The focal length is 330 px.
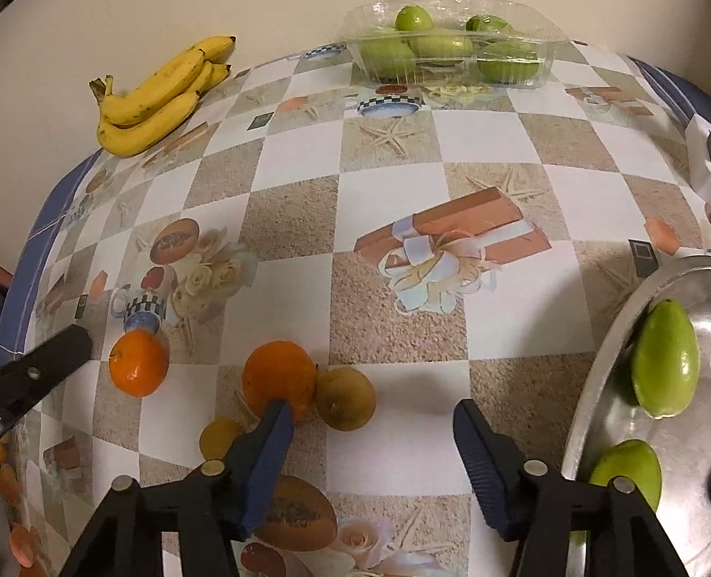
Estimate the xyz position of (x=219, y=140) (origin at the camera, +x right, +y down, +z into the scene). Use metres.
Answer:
(-0.128, -0.142, 0.265)

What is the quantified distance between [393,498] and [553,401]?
0.085 metres

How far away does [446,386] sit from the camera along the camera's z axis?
13.6cm

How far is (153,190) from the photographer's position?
263mm

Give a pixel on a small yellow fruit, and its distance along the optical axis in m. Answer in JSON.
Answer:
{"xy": [219, 436], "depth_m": 0.130}

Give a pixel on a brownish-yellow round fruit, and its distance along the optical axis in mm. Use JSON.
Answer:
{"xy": [345, 397], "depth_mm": 123}

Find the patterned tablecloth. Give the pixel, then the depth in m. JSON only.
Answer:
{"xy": [387, 171], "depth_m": 0.195}

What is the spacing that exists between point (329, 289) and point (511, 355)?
9.7 centimetres

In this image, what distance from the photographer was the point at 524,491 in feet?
0.199

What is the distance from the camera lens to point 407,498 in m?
0.118

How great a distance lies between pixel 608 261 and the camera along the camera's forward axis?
0.138 meters

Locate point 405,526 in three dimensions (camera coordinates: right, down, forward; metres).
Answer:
(0.021, 0.104, 0.113)

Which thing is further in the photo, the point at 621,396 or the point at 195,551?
the point at 621,396

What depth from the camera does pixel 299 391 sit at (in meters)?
0.125

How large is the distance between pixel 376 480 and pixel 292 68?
0.398 metres

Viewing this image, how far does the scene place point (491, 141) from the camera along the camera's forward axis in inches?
7.47

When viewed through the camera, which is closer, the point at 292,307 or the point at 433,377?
the point at 433,377

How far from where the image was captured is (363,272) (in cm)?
16.9

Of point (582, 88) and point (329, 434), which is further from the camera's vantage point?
point (582, 88)

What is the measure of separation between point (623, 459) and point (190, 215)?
302 millimetres
